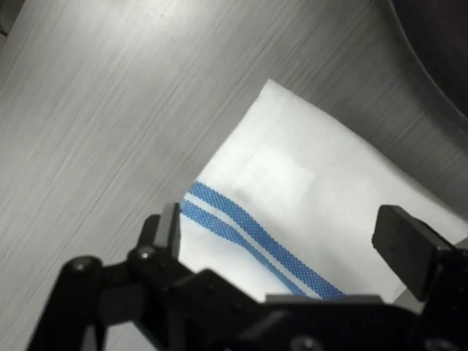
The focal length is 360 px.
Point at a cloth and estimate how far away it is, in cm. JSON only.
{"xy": [311, 160], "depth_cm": 20.9}
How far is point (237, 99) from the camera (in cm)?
22.5
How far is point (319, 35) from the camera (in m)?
0.208
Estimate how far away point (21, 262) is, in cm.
28.5
